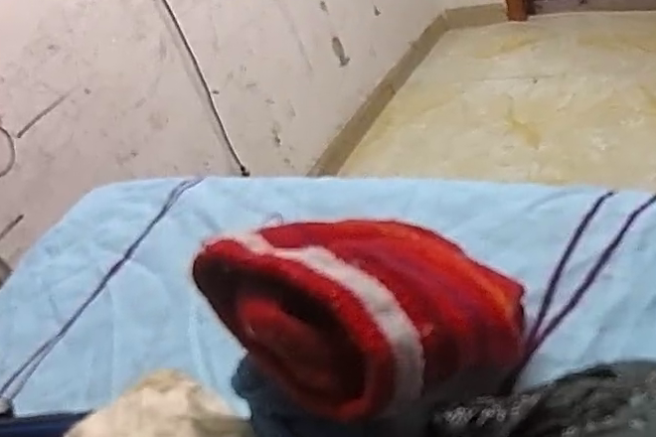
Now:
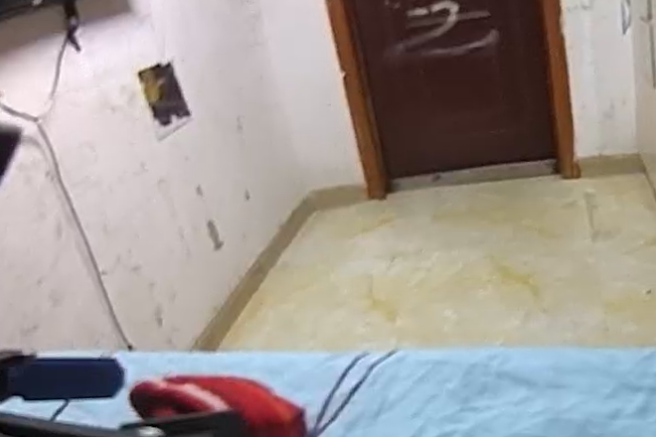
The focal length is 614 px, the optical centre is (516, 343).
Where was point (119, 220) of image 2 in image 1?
[232, 37]
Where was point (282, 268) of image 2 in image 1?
[413, 86]
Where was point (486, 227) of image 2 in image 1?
[637, 56]
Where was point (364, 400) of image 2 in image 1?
[628, 275]
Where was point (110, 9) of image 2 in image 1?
out of view
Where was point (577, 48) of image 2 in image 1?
out of view
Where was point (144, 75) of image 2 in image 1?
out of view
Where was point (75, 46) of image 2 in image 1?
out of view
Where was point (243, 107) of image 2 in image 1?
out of view
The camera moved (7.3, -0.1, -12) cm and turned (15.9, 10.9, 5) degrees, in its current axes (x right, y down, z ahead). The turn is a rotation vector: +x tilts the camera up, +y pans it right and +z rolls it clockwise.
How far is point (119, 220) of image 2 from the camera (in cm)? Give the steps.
In image 1: (232, 37)
Lens distortion: too large to triangulate
Estimated depth ≈ 132.1 cm
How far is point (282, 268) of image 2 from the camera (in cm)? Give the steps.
In image 1: (413, 86)
Lens distortion: too large to triangulate
Estimated depth ≈ 216.5 cm
